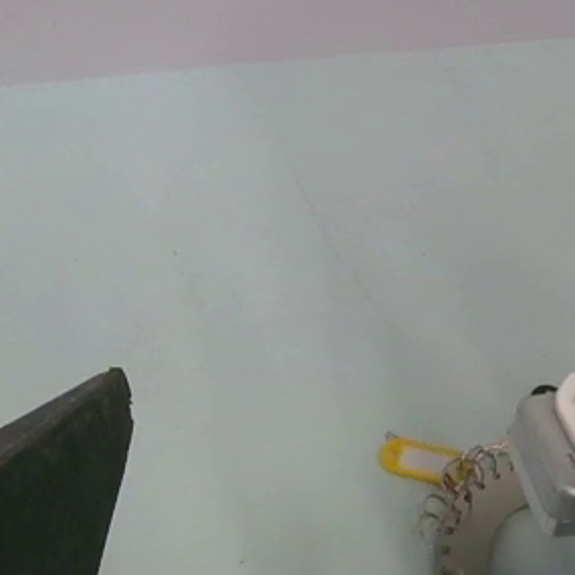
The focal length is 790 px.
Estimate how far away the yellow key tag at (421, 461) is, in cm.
44.7
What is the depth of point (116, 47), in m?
0.691
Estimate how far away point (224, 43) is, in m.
0.720
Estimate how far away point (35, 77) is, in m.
0.687
